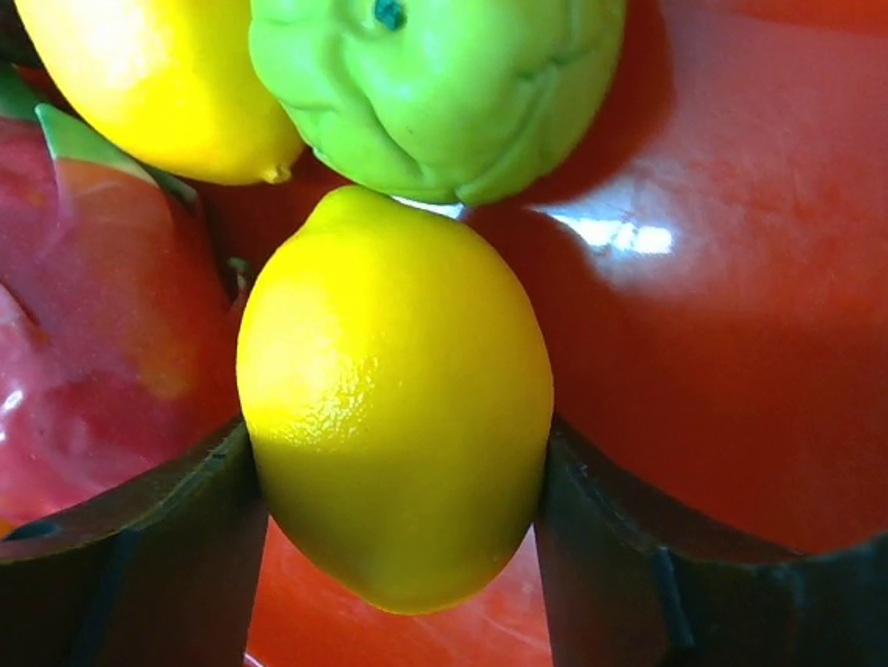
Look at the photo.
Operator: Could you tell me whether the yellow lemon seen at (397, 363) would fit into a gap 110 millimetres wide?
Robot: Yes
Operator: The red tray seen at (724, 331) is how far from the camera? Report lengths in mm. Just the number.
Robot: 128
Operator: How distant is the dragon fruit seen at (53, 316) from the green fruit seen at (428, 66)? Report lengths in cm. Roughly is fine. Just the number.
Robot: 9
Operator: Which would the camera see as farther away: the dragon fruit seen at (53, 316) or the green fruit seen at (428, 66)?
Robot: dragon fruit
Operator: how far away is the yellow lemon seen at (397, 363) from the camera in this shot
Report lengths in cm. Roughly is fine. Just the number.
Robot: 10
